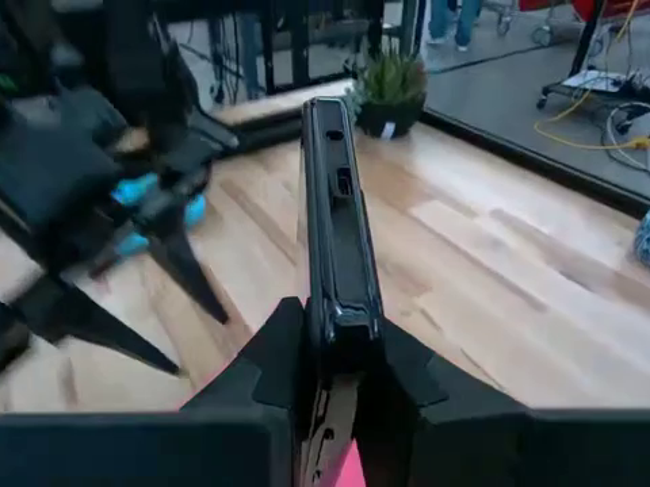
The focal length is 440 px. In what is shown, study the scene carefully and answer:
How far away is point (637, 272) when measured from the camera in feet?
1.39

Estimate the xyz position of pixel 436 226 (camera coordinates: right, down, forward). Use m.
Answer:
(0.119, -0.018, 0.487)

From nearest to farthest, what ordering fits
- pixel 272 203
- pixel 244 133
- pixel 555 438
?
1. pixel 555 438
2. pixel 272 203
3. pixel 244 133

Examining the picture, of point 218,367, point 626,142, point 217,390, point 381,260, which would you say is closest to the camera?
point 217,390

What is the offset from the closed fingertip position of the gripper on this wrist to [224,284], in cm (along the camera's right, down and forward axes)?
(-9.6, 2.0, 30.0)

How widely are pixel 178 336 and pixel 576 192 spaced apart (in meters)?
0.48

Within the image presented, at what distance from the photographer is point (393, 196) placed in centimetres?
53.9

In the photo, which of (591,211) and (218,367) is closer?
(218,367)

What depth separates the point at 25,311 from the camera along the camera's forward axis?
0.675 feet

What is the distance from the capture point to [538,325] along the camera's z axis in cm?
37.2

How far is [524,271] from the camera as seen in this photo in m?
0.42

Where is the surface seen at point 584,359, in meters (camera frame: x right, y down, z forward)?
(0.191, 0.086, 0.343)

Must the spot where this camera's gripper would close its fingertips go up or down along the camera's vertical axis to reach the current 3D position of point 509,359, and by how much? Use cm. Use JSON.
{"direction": "down", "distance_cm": 6.8}

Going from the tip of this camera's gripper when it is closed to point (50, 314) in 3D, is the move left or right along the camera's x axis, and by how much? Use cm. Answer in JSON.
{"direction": "left", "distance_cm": 14.0}

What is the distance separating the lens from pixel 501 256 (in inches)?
17.50

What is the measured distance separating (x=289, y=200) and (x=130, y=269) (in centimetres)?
20.3

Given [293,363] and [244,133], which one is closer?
[293,363]

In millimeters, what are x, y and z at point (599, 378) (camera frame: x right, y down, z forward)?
(194, 96, 330)

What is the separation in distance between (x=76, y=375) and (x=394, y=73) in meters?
0.53

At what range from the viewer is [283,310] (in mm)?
94

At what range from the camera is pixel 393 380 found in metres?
0.07

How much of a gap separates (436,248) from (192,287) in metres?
0.27

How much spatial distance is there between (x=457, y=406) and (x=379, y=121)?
2.069 ft

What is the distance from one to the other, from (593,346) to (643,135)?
2.41 meters

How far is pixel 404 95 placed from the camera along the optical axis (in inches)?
24.72

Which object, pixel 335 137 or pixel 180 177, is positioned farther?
pixel 180 177

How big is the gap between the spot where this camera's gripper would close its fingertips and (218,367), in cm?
24.9
